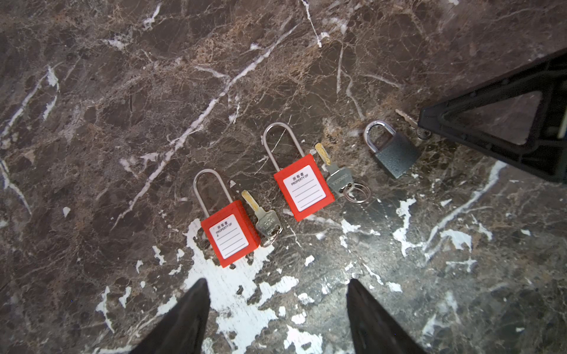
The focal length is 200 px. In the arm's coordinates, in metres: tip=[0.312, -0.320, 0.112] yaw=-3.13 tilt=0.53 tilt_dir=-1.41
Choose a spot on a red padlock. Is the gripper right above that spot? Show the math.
Red padlock: at (304, 187)
Going straight down, the gripper lands at: (283, 238)
Offset right in the image ~ 0.021 m
Offset up in the image ~ 0.047 m
Image right, in the arm's axes = (cos(yaw), sin(yaw)) = (cos(-3.13), sin(-3.13)) = (-1.000, -0.012)
Image up, in the arm's axes = (-sin(yaw), cos(yaw)) = (0.012, -1.000)
Move = offset right * image right + offset up * image up = 0.021 * (-1.000, -0.012) + 0.047 * (0.012, -1.000) = (-0.020, -0.047) m
Target = tip + move = (0.312, -0.320) + (-0.020, -0.047) = (0.292, -0.367) m
Distance to move = sqrt((-0.020)**2 + (-0.047)**2) = 0.051 m
Lined up (within 0.02 m)? 0.051 >= 0.02, so no
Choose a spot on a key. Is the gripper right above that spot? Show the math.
Key: at (268, 225)
Going straight down, the gripper lands at: (283, 238)
Offset right in the image ~ -0.014 m
Offset up in the image ~ 0.012 m
Image right, in the arm's axes = (cos(yaw), sin(yaw)) = (cos(-3.13), sin(-3.13)) = (-1.000, -0.012)
Image up, in the arm's axes = (-sin(yaw), cos(yaw)) = (0.012, -1.000)
Move = offset right * image right + offset up * image up = -0.014 * (-1.000, -0.012) + 0.012 * (0.012, -1.000) = (0.014, -0.012) m
Target = tip + move = (0.312, -0.320) + (0.014, -0.012) = (0.326, -0.332) m
Distance to move = sqrt(0.014**2 + (-0.012)**2) = 0.018 m
Lined up (within 0.02 m)? 0.018 < 0.02, so yes
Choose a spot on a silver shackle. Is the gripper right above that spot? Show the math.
Silver shackle: at (207, 170)
Going straight down, the gripper lands at: (283, 238)
Offset right in the image ~ -0.072 m
Offset up in the image ~ 0.063 m
Image right, in the arm's axes = (cos(yaw), sin(yaw)) = (cos(-3.13), sin(-3.13)) = (-1.000, -0.012)
Image up, in the arm's axes = (-sin(yaw), cos(yaw)) = (0.012, -1.000)
Move = offset right * image right + offset up * image up = -0.072 * (-1.000, -0.012) + 0.063 * (0.012, -1.000) = (0.073, -0.062) m
Target = tip + move = (0.312, -0.320) + (0.073, -0.062) = (0.385, -0.382) m
Distance to move = sqrt(0.073**2 + (-0.062)**2) = 0.096 m
Lined up (within 0.02 m)? 0.096 >= 0.02, so no
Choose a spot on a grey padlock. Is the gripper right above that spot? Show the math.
Grey padlock: at (396, 155)
Going straight down, the gripper lands at: (283, 238)
Offset right in the image ~ 0.103 m
Offset up in the image ~ 0.073 m
Image right, in the arm's axes = (cos(yaw), sin(yaw)) = (cos(-3.13), sin(-3.13)) = (-1.000, -0.012)
Image up, in the arm's axes = (-sin(yaw), cos(yaw)) = (0.012, -1.000)
Move = offset right * image right + offset up * image up = 0.103 * (-1.000, -0.012) + 0.073 * (0.012, -1.000) = (-0.102, -0.074) m
Target = tip + move = (0.312, -0.320) + (-0.102, -0.074) = (0.210, -0.394) m
Distance to move = sqrt((-0.102)**2 + (-0.074)**2) = 0.126 m
Lined up (within 0.02 m)? 0.126 >= 0.02, so no
